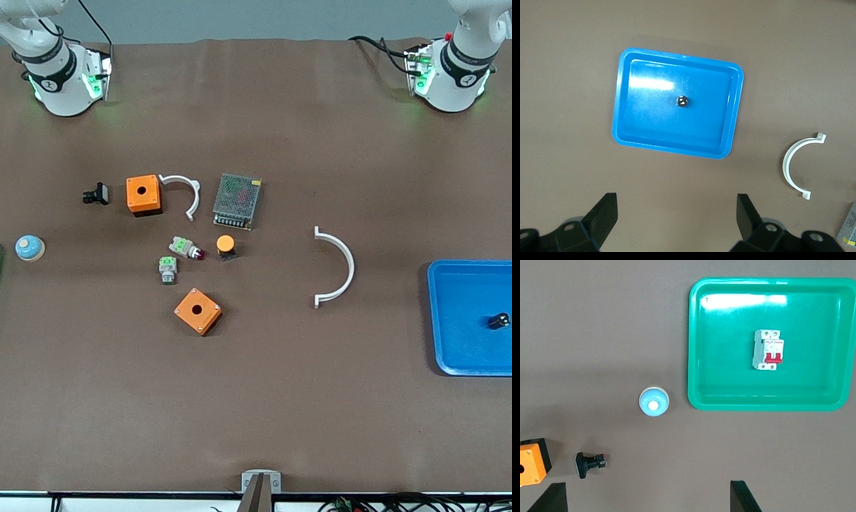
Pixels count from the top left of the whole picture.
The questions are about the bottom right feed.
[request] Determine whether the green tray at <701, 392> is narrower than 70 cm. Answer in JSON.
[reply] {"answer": true}
